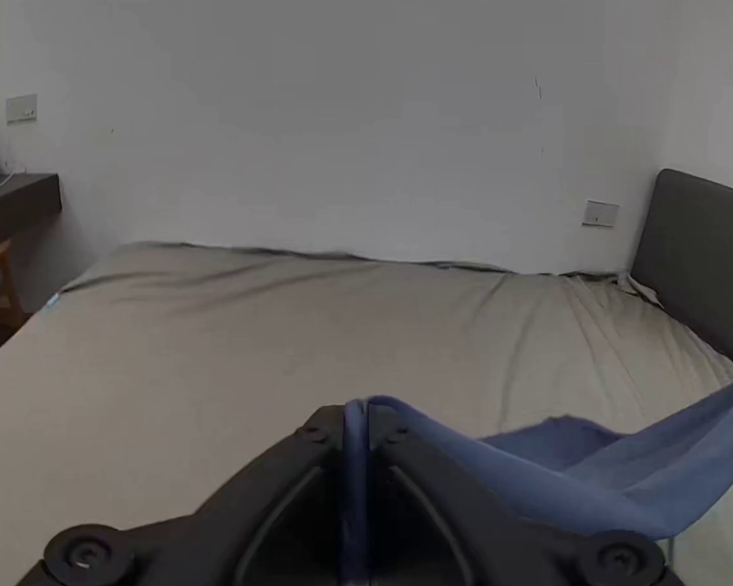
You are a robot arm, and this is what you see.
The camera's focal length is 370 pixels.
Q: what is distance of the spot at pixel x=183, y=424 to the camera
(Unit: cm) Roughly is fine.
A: 52 cm.
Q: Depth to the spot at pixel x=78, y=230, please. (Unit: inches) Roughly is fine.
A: 42 in.
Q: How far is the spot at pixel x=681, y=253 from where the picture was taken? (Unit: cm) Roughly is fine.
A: 103 cm.
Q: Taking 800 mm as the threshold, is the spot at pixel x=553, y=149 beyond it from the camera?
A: Yep.
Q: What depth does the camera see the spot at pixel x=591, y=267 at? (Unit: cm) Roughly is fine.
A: 132 cm.
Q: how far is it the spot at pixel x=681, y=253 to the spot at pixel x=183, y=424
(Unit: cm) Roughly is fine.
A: 157 cm.
